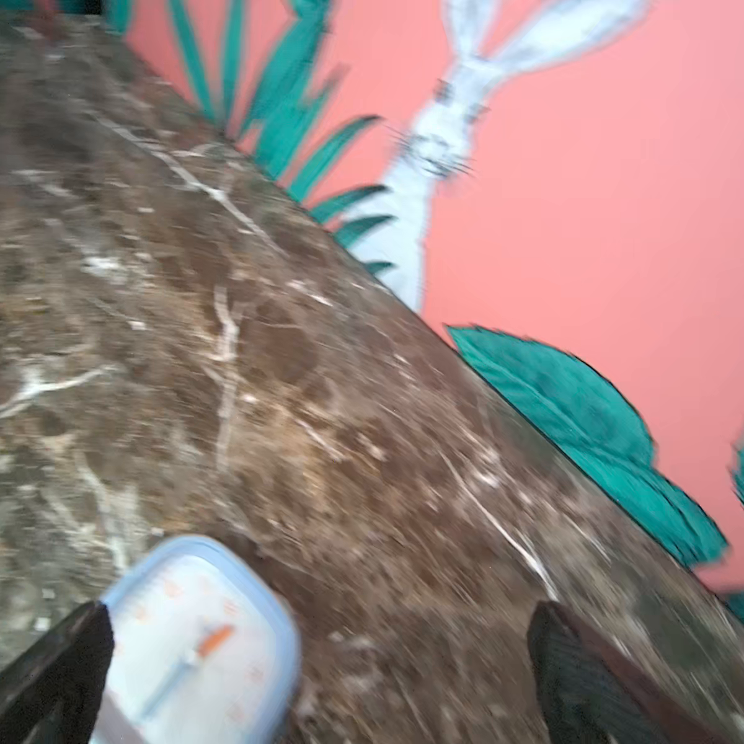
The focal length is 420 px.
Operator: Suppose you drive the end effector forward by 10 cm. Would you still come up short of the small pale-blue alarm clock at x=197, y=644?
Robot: nope
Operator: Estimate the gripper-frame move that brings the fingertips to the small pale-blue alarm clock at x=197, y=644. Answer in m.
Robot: left: 0.056, down: 0.095 and forward: 0.057
